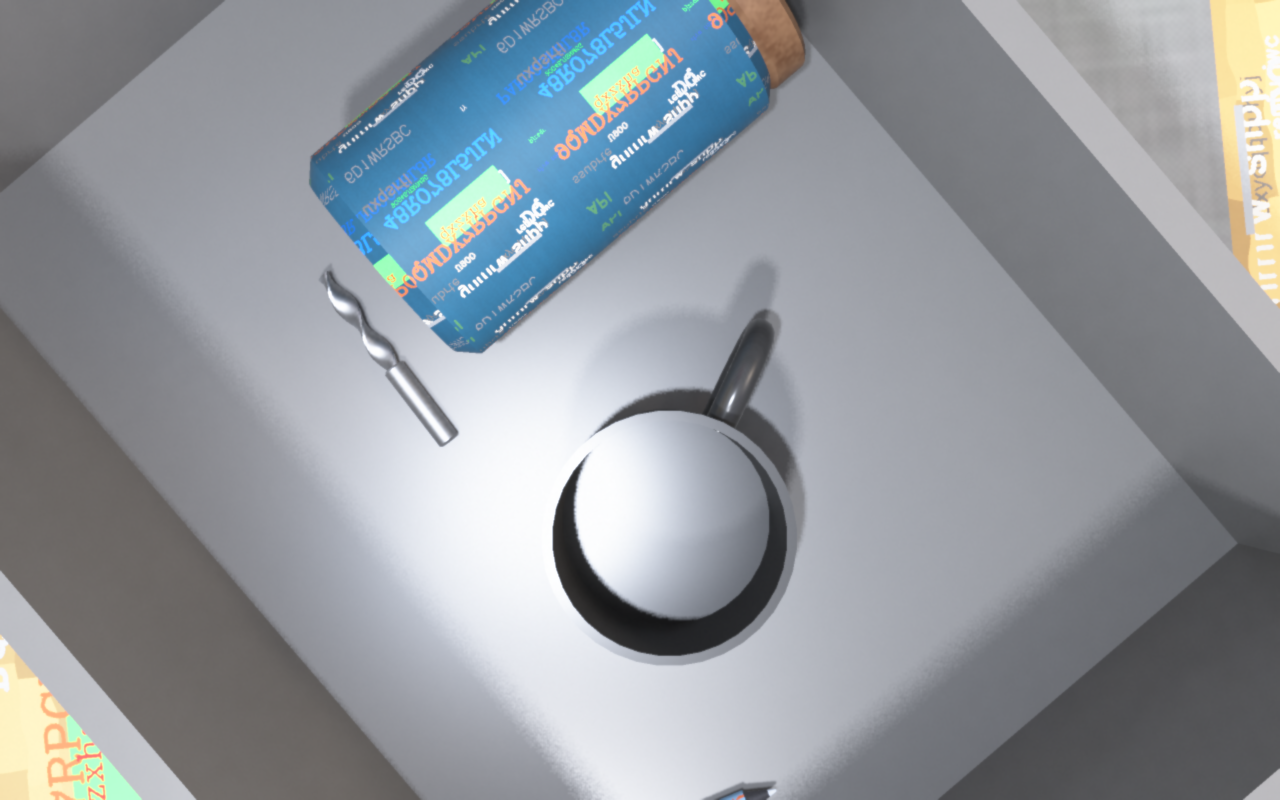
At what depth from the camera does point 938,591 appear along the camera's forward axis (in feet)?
1.925

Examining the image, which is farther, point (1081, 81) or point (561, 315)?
point (561, 315)

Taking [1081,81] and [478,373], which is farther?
[478,373]

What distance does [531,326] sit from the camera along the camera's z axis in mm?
587

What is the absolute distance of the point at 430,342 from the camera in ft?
1.925

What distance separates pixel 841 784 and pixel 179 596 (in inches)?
9.36

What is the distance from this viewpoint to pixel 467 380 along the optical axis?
58.7cm

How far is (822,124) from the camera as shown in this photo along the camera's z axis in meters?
0.587

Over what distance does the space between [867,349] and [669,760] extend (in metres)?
0.162

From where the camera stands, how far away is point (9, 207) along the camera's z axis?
58.7 centimetres

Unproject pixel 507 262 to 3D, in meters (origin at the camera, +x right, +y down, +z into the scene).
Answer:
(-0.040, -0.042, 0.505)

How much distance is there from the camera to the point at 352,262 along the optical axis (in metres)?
0.587

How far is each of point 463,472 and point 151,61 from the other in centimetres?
18.2

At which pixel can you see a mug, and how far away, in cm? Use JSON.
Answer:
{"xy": [674, 526], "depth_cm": 58.3}

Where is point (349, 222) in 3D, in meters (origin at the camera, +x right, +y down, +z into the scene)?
(-0.087, -0.053, 0.498)

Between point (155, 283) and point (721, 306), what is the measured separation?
201 mm

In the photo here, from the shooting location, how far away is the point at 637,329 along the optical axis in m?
0.587
